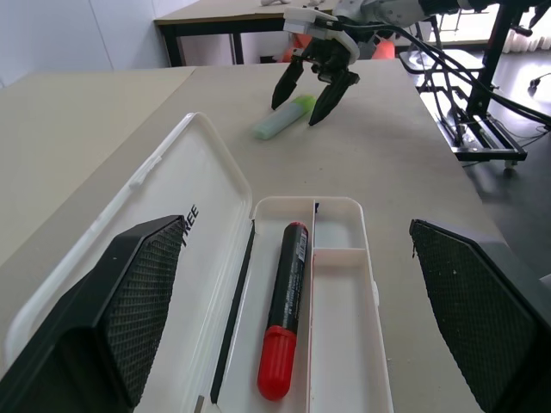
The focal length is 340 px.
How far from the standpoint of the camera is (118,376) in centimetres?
6.2

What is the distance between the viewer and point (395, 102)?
1.628 ft

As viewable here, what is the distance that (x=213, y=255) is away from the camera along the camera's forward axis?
0.724 ft

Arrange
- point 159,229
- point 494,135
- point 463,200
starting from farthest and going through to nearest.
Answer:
point 494,135 > point 463,200 > point 159,229

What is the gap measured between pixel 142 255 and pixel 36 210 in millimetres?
338

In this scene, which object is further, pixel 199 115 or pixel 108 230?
pixel 199 115

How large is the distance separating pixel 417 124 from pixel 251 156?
219 millimetres

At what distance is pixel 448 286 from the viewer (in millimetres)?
80

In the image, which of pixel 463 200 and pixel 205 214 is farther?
pixel 463 200

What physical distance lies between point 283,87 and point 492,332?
45.7 cm

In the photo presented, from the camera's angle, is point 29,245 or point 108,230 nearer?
point 108,230

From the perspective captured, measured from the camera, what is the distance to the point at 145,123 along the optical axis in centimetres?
50.7

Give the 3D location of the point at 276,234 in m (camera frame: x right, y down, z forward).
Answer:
(0.002, 0.022, 0.279)

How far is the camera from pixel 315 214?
28.6cm

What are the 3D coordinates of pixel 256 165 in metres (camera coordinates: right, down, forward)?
(-0.019, -0.046, 0.367)

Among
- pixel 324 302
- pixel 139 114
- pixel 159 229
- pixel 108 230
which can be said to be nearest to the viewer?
pixel 159 229

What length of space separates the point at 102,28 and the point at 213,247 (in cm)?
91.0

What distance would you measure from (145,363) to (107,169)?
0.38 metres

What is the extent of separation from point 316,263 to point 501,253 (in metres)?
0.18

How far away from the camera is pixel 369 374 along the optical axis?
0.18 meters

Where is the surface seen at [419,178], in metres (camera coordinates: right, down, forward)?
(0.142, -0.029, 0.330)

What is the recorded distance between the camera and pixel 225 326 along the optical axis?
208 mm

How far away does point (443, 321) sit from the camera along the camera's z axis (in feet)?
0.27
